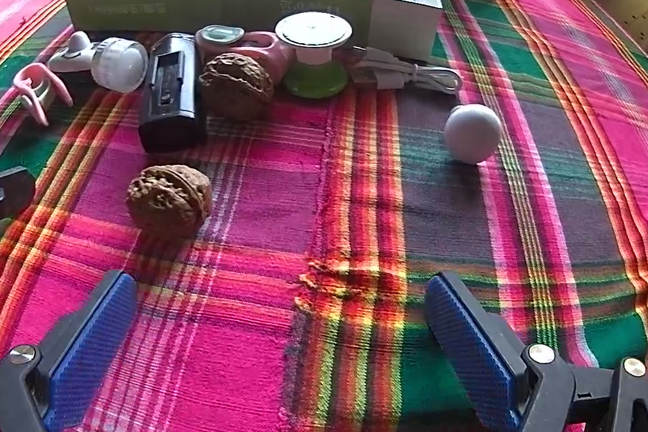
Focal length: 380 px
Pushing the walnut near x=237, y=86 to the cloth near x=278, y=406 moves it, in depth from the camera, closer
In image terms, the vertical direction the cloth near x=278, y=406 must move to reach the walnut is up.
